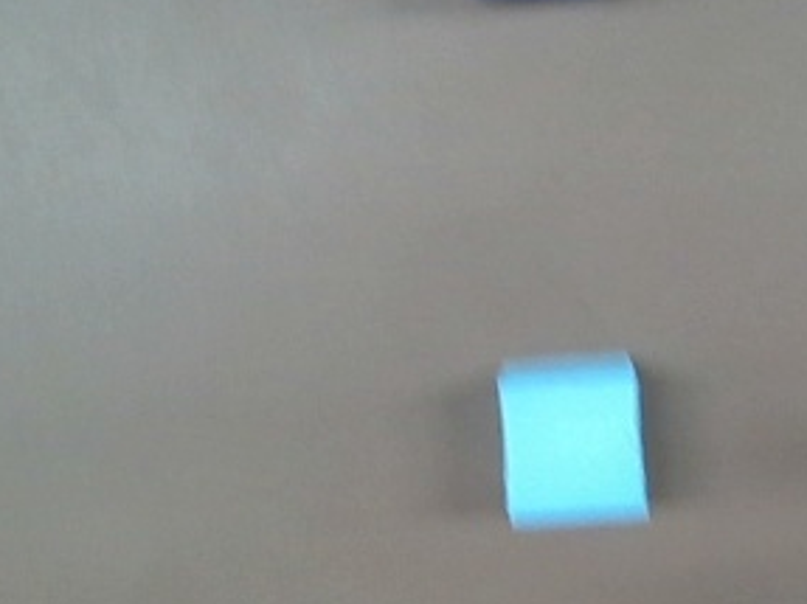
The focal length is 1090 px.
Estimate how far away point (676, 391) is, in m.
0.525
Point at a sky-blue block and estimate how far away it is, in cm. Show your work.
Pixel: (575, 473)
Opposite edges: (504, 446), (639, 435)
Span in pixels = √((639 − 504)² + (446 − 435)²) = 135 px
True span ≈ 5.8 cm
Depth = focal length × true span / span in pixels = 1090 × 5.8 / 135 = 46.8 cm
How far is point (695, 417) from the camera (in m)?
0.527
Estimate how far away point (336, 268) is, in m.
0.517
